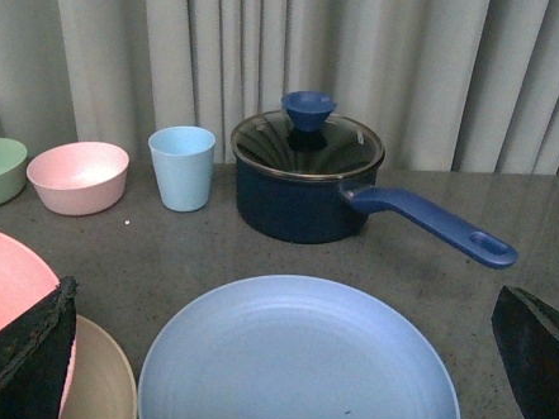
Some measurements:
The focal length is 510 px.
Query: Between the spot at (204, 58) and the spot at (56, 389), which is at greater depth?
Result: That's the spot at (204, 58).
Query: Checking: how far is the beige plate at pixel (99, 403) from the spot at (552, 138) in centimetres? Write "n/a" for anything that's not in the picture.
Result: It's about 65.0 cm.
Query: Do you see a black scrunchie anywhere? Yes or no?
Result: no
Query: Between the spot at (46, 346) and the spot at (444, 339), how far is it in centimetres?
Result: Close to 41.8 cm.
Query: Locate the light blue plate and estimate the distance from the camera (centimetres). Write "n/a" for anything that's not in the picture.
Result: (299, 384), 39.1 cm
